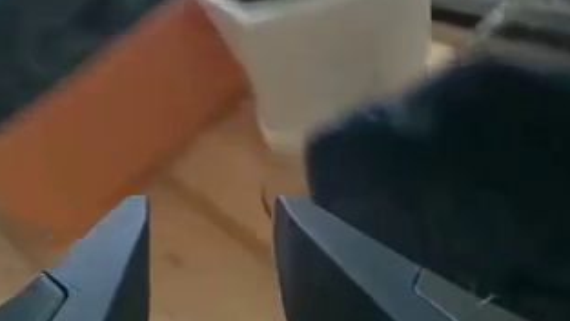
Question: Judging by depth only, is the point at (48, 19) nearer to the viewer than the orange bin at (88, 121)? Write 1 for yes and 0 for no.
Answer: 0

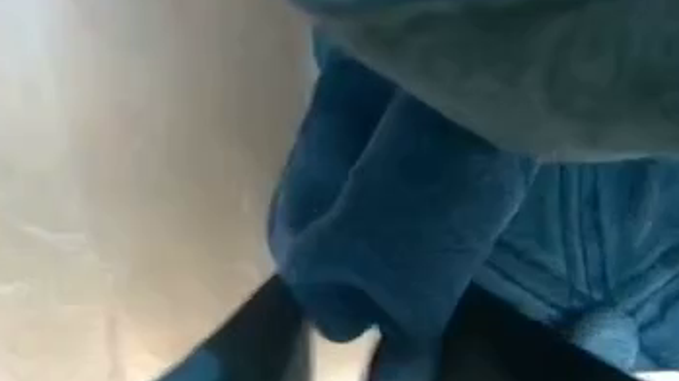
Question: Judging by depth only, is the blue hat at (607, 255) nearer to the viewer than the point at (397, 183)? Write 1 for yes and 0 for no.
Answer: 0

